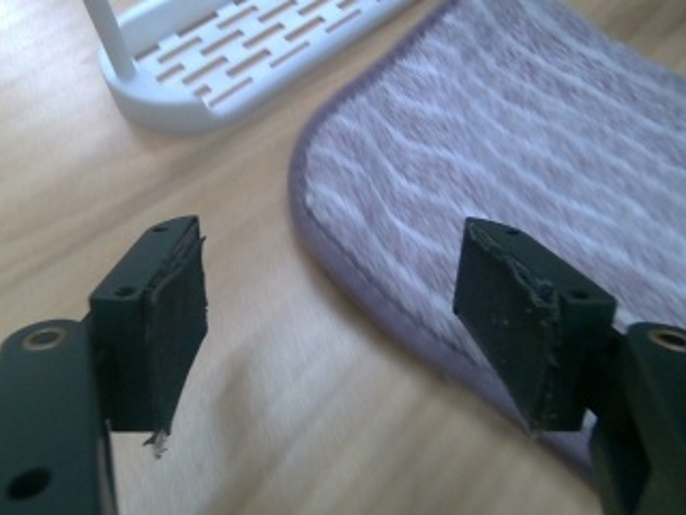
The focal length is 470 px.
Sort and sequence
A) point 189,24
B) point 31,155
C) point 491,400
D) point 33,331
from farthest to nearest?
point 189,24
point 31,155
point 491,400
point 33,331

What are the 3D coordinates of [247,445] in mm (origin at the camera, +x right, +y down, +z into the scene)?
(-26, 51, 123)

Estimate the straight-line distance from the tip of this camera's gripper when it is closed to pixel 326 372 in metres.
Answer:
0.04

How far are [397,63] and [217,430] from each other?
0.519ft

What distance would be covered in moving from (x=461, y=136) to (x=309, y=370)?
10.5cm

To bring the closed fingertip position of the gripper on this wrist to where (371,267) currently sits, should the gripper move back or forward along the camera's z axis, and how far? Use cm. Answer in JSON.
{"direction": "forward", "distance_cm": 3.5}

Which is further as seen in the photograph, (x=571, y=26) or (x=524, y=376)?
(x=571, y=26)

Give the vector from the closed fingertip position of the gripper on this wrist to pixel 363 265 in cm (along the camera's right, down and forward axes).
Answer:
(0.6, 0.0, 3.4)

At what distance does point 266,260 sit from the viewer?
0.15m

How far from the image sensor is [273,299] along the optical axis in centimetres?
14.4

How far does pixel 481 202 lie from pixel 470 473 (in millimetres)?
86

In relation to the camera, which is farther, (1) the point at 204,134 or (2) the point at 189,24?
(2) the point at 189,24

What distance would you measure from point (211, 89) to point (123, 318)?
0.455 ft

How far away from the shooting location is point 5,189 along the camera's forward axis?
0.16 metres

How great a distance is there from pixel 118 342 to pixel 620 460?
0.07 meters

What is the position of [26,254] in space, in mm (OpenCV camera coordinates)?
(-105, -1, 146)

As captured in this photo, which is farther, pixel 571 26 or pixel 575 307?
pixel 571 26

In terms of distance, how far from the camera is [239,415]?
0.13 m

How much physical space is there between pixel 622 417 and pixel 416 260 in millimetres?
86

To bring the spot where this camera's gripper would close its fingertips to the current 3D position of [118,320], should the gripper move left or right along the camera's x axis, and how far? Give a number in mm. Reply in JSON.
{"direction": "left", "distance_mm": 34}

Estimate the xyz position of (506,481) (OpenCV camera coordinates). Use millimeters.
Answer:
(42, 58, 124)

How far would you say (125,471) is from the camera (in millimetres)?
118

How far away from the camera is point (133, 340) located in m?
0.07

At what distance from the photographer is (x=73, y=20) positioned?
20.2 cm

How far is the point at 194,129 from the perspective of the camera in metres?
0.17

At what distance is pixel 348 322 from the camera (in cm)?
14.2

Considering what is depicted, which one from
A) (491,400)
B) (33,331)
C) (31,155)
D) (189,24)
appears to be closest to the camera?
(33,331)
